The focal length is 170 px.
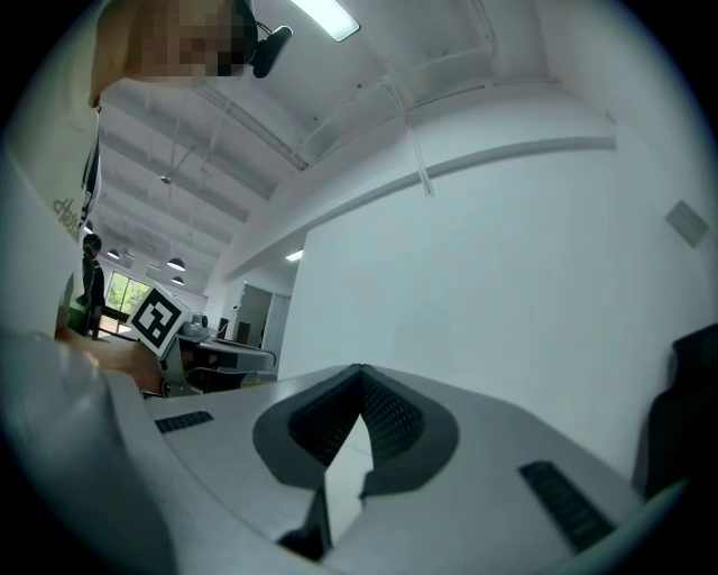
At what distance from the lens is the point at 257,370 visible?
0.189 metres

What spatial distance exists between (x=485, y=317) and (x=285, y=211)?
210.4 centimetres

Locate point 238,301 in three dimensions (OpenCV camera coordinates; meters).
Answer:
(-2.980, 0.396, 3.657)

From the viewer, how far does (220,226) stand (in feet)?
11.802

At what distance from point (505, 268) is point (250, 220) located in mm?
3950

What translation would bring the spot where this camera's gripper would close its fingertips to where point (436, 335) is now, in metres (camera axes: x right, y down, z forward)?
(0.286, 0.127, 0.465)

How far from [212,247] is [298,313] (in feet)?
17.611

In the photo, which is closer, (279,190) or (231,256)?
(279,190)

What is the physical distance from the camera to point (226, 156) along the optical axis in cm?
197.0

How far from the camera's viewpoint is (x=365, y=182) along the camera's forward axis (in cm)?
107.5

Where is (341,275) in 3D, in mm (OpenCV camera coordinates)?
(-103, -56, 963)

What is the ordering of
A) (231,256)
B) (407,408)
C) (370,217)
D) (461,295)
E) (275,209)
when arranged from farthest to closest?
(231,256), (275,209), (370,217), (461,295), (407,408)

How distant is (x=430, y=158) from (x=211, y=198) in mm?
4267

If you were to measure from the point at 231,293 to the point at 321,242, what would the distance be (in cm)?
370.0

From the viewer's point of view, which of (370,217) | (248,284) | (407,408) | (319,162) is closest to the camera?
(407,408)

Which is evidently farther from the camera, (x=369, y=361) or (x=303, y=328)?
(x=303, y=328)

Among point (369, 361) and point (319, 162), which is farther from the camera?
point (319, 162)

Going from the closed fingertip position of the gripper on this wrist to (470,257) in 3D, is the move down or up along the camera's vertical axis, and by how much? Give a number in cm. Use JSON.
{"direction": "up", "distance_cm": 16.0}

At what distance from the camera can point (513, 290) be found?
46.2 centimetres

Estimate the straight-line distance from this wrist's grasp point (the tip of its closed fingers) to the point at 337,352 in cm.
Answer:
75.6

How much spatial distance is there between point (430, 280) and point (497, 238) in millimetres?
317

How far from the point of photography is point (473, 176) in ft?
2.195

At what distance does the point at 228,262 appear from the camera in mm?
3196

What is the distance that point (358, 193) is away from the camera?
106.0 centimetres

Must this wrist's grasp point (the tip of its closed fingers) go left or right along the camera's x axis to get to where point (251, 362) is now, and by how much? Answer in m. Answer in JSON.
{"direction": "left", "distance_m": 0.130}

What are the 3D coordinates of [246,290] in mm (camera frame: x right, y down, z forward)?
(-2951, 127, 3950)

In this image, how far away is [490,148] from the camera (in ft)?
1.940
